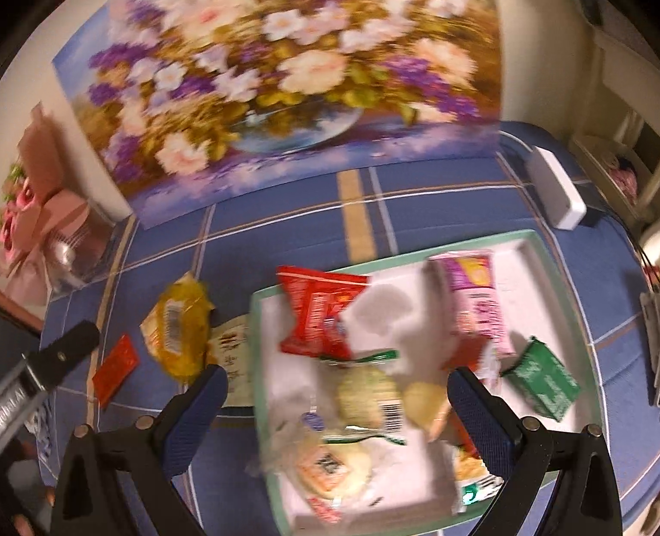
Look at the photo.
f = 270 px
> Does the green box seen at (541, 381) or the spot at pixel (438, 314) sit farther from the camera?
spot at pixel (438, 314)
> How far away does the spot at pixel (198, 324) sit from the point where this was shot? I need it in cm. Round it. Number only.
22
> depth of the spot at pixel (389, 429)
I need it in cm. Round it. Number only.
16
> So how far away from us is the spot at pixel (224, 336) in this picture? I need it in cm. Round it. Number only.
24
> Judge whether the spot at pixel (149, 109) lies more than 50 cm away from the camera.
No.
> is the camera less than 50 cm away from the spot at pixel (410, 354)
Yes.
